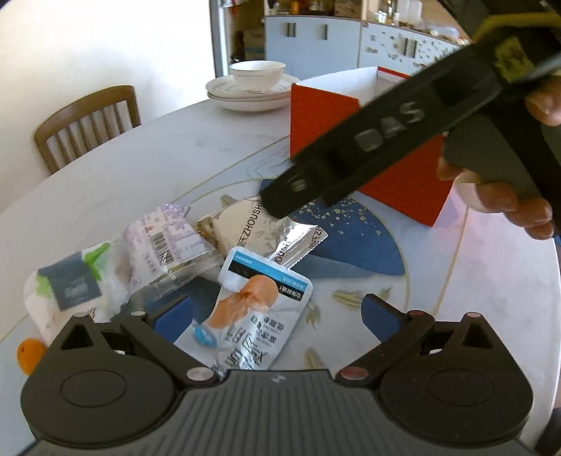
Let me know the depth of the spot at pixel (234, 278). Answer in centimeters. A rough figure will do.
It's roughly 19 centimeters from the lens.
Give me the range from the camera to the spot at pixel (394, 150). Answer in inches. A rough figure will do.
Its depth is about 3 inches.
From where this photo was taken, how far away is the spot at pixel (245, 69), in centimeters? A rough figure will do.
It's roughly 41 centimeters from the lens.
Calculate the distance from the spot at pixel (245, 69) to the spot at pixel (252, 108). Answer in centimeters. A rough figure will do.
It comes to 8 centimeters.
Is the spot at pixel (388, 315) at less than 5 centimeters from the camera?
no
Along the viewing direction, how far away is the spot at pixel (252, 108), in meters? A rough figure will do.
I'd say 0.43 meters.
